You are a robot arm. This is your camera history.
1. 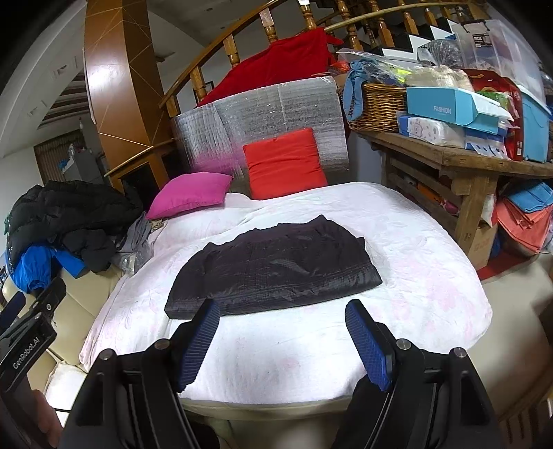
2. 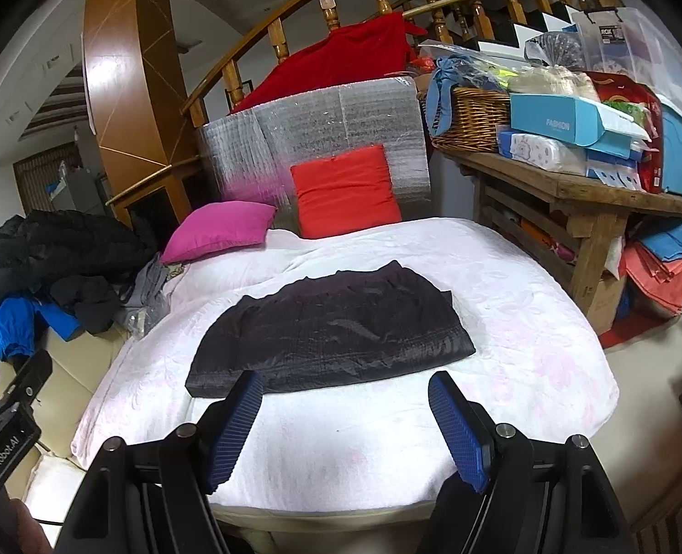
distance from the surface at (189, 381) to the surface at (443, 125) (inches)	38.1
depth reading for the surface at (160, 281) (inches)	33.9
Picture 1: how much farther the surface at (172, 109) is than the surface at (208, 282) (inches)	20.8
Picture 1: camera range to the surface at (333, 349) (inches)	14.5
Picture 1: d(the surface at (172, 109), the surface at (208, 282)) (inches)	48.1
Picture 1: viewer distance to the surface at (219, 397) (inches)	14.1
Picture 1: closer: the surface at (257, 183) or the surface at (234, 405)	surface at (234, 405)
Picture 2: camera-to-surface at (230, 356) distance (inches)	20.0
